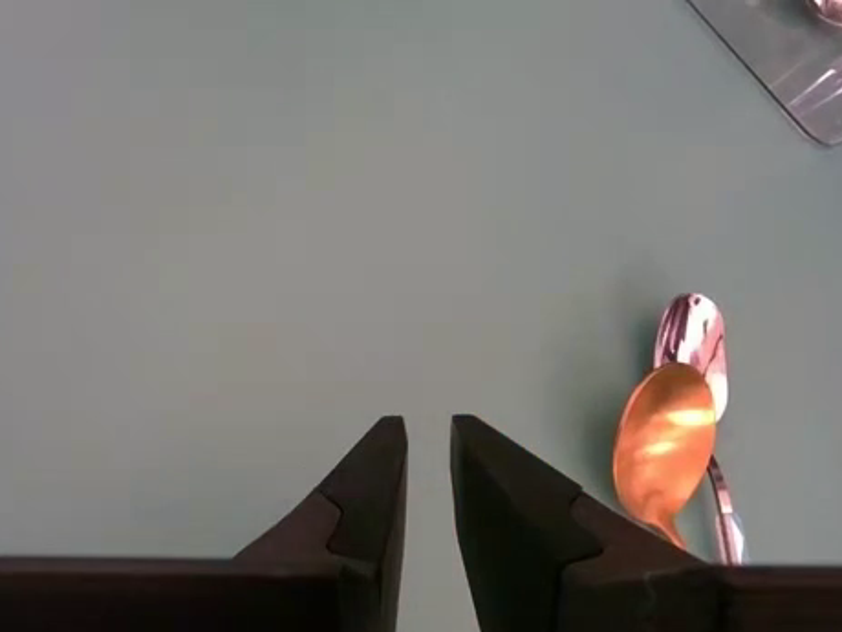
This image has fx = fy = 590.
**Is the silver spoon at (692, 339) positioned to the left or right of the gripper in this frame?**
Right.

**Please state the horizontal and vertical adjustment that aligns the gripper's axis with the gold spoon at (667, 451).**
7.9 cm right; 3.8 cm down.

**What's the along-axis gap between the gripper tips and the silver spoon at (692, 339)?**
9.6 cm.

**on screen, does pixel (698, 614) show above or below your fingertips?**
Below.

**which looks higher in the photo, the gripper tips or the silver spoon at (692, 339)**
The silver spoon at (692, 339).

